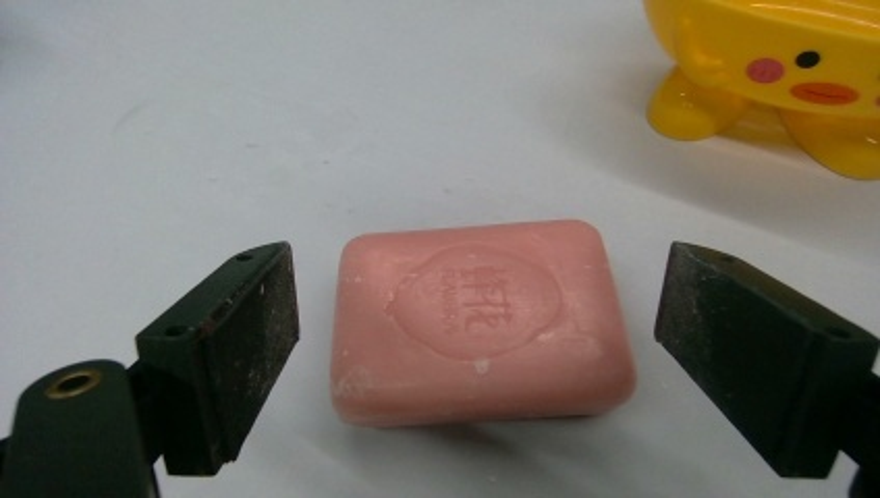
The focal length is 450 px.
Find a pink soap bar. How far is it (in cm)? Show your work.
Position in the image: (480, 316)
Edges: (335, 331), (619, 315)
Size in the image = √((619 - 335)² + (331 - 315)²) = 284 px
True size ≈ 7.5 cm
Depth = focal length · true size / size in the image = 450 · 7.5 / 284 = 11.9 cm
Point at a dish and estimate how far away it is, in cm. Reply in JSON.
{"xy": [768, 71], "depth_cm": 13.7}
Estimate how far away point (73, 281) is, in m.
0.164
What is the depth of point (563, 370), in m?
0.111
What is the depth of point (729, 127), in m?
0.181
